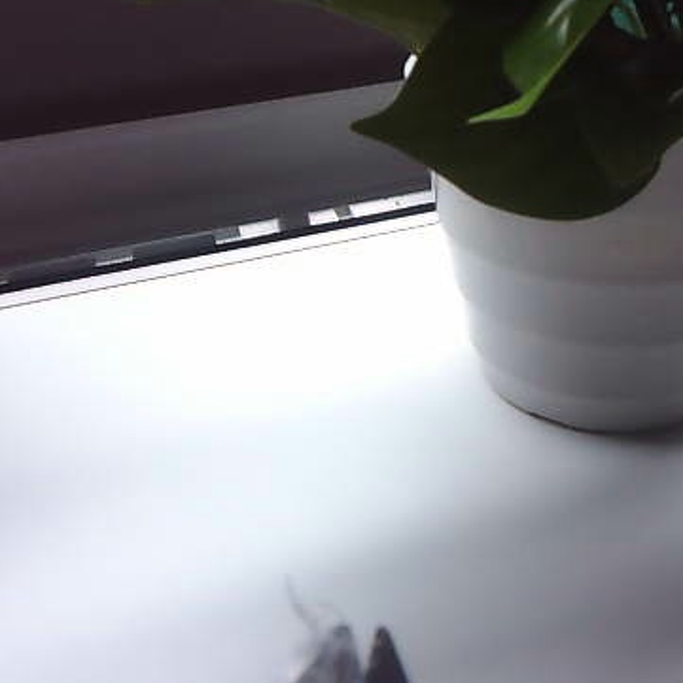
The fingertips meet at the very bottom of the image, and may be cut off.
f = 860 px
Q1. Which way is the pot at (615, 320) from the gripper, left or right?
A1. right

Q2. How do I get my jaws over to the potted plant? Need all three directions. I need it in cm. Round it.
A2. 5 cm to the right; 3 cm up; 11 cm forward

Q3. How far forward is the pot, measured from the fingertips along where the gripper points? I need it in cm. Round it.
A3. 20 cm

